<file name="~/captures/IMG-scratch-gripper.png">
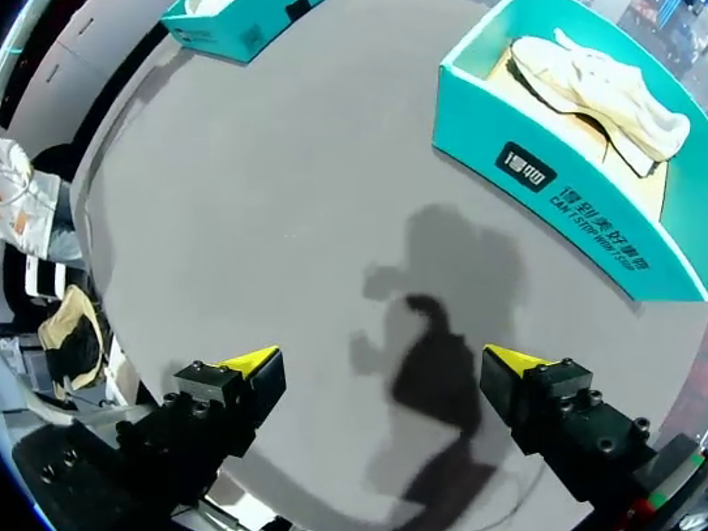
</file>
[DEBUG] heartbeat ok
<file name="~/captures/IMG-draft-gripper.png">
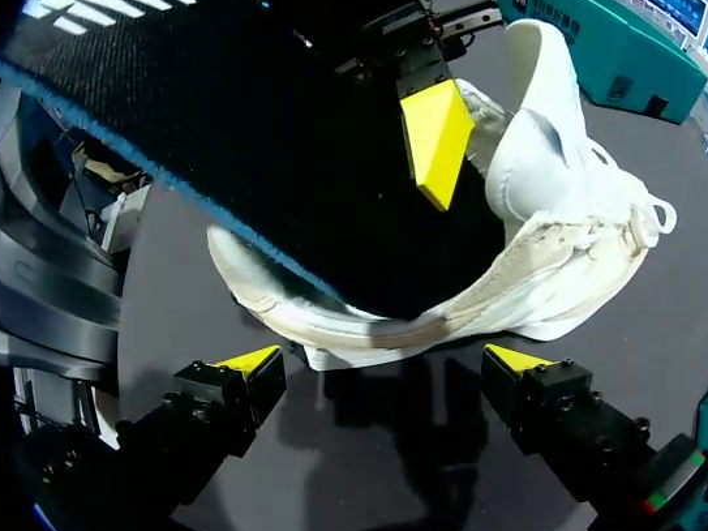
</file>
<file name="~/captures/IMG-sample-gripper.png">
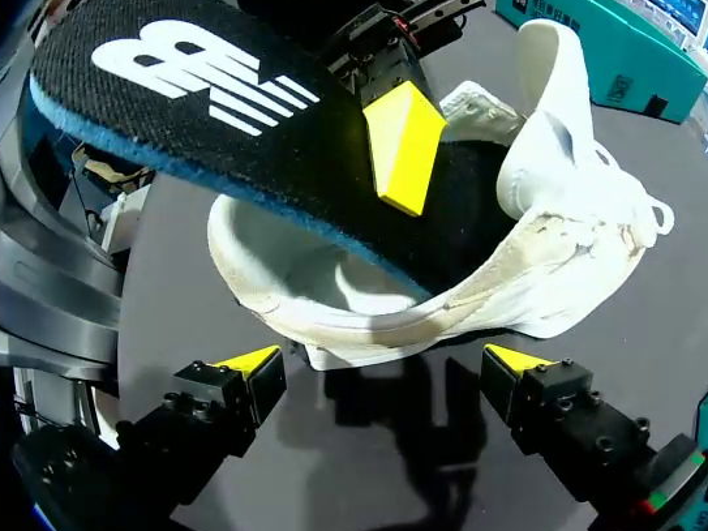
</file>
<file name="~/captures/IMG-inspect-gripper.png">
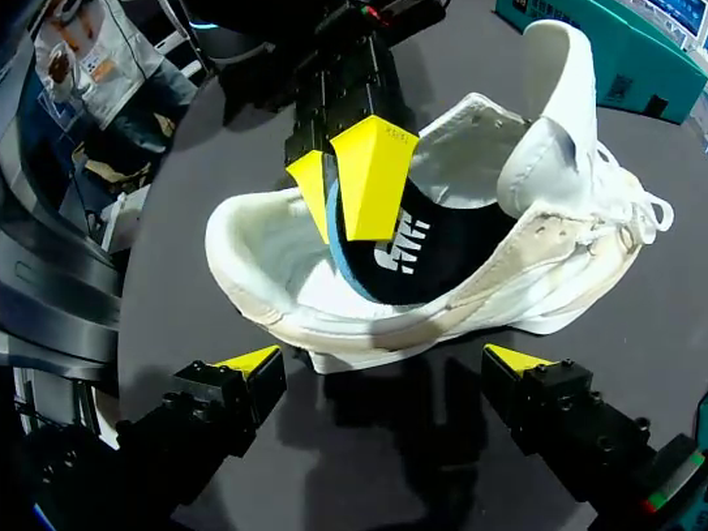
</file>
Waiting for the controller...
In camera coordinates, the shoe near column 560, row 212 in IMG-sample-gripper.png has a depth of 6.4 centimeters.
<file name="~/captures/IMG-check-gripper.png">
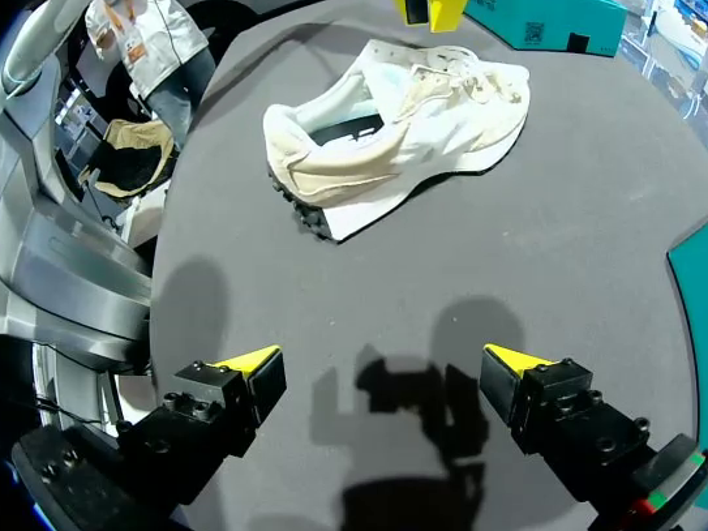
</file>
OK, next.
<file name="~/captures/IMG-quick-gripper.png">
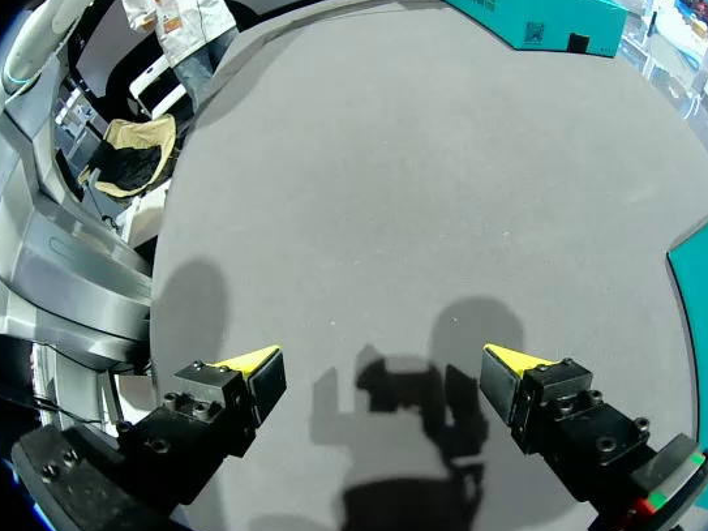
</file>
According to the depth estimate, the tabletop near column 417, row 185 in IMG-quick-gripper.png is 25.3 centimeters from the camera.
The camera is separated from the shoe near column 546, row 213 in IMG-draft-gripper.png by 6.5 centimeters.
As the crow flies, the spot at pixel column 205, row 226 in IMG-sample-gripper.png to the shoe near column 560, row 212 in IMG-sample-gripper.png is 27.7 centimeters.
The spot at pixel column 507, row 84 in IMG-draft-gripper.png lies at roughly 24.5 centimeters from the camera.
